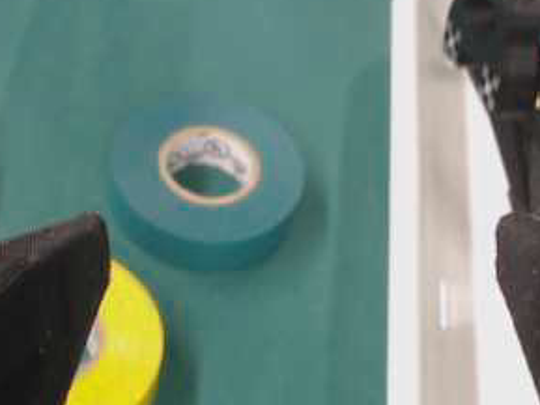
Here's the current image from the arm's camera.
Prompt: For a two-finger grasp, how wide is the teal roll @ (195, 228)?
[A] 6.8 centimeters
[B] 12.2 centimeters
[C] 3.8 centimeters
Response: [A] 6.8 centimeters

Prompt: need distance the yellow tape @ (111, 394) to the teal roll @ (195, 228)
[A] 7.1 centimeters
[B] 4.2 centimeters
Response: [A] 7.1 centimeters

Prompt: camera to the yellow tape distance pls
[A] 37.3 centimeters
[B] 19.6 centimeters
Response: [A] 37.3 centimeters

